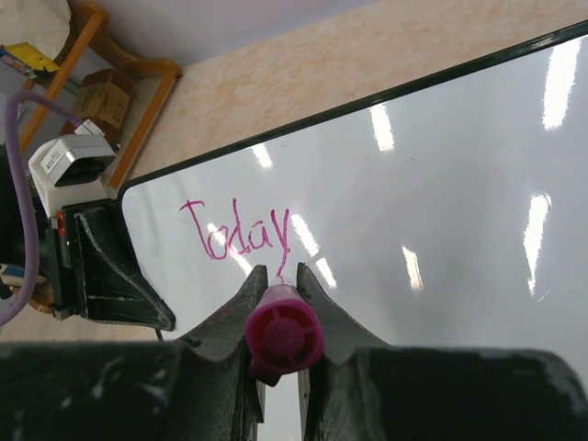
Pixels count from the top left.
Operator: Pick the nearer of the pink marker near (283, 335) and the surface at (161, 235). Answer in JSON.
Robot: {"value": "pink marker near (283, 335)"}
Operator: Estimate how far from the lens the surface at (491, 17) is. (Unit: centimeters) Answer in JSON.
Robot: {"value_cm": 40.1}
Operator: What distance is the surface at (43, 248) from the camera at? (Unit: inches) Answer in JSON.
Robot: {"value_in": 11.7}
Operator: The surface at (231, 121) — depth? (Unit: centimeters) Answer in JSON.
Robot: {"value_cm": 56.8}
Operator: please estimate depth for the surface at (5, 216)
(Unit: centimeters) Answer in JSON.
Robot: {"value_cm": 29.4}
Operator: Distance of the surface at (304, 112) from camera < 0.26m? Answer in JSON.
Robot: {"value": false}
